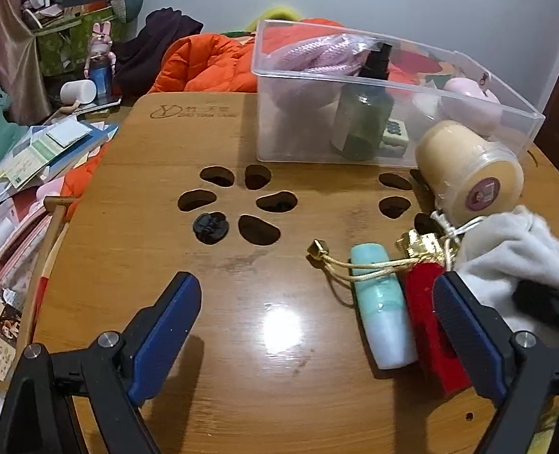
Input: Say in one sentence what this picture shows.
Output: A two-fingered gripper reaches over a wooden table that holds a clear plastic bin and several small items.
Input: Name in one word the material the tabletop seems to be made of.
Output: Wood
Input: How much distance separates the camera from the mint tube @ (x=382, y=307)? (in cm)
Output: Around 14.1 centimeters.
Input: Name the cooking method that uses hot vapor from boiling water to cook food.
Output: Steaming
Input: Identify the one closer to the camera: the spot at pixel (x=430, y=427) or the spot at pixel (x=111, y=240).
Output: The spot at pixel (x=430, y=427).
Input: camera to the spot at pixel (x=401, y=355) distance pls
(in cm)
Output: Around 12.6 centimeters.
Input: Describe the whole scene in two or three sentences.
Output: A shiny wooden table with dark oval cutouts holds a clear bin of assorted items, a beige jar and a small group of objects that includes a mint and white tube and something red with gold cord. Black gripper fingers with blue pads come in from the bottom of the view. Bright orange puffy fabric and clutter can be seen behind and to the left of the table.
